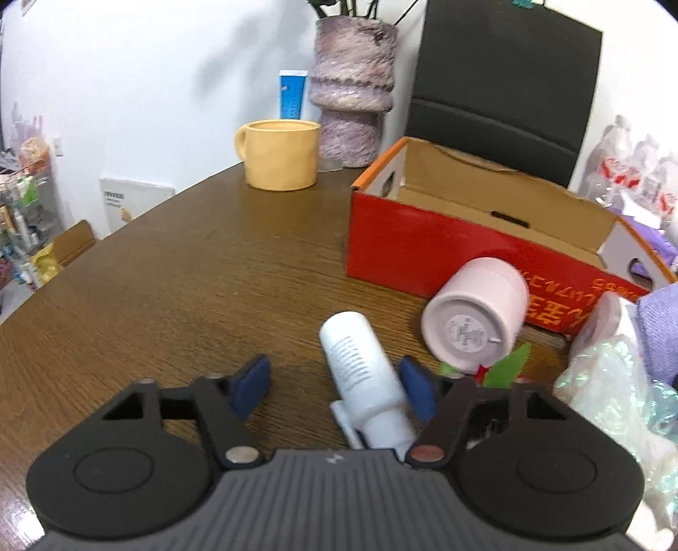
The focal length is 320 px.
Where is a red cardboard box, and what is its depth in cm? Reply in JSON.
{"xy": [582, 251], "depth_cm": 34.7}
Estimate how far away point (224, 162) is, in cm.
67.0
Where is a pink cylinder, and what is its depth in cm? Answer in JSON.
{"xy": [471, 324], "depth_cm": 15.8}
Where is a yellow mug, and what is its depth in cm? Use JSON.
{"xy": [279, 151], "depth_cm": 34.1}
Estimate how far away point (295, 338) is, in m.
0.191
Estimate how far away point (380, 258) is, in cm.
22.4
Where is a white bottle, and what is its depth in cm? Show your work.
Pixel: (365, 379)
Edge pixels: (342, 399), (396, 374)
Size in pixels = √((396 - 342)² + (399 - 374)²) = 60 px
Physical size ≈ 2.8 cm
Depth = focal length × physical size / size in pixels = 320 × 2.8 / 60 = 14.9 cm
